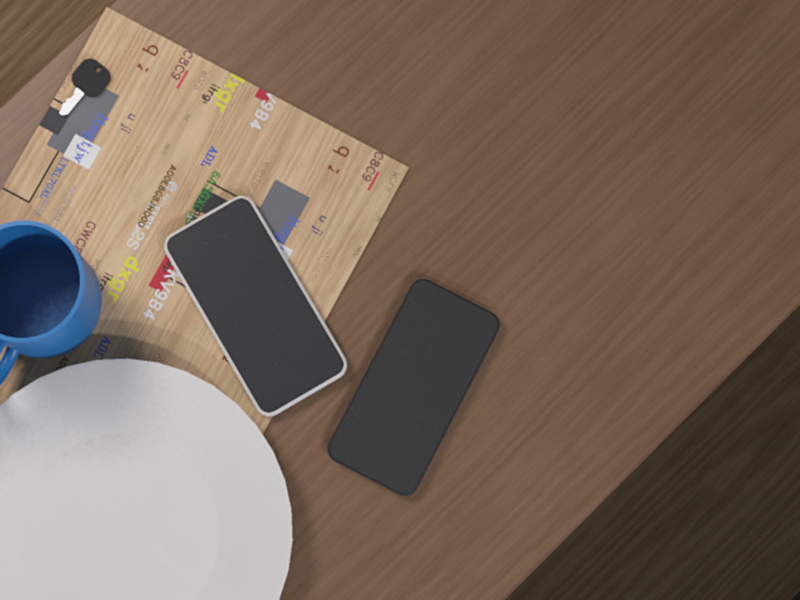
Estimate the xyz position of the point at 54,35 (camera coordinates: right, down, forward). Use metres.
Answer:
(-0.377, -0.288, 2.341)

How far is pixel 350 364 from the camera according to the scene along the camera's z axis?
5.118 ft

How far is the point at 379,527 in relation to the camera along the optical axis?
5.066ft

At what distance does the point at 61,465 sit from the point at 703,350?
472 mm

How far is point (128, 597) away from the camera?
1.529 meters

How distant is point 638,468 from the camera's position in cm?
228.5

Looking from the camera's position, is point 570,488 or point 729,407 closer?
point 570,488

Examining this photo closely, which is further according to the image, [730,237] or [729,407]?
[729,407]

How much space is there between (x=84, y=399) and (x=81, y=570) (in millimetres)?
122

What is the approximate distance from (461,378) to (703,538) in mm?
800

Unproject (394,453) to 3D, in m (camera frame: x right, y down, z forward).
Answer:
(-0.004, 0.110, 1.543)

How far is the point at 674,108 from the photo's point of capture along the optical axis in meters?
1.590

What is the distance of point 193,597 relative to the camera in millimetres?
1530

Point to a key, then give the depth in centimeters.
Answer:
(87, 82), 158.0 centimeters

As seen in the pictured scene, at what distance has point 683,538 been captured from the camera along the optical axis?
89.59 inches

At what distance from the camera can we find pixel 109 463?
154.2 cm

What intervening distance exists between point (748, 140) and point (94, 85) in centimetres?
48.4
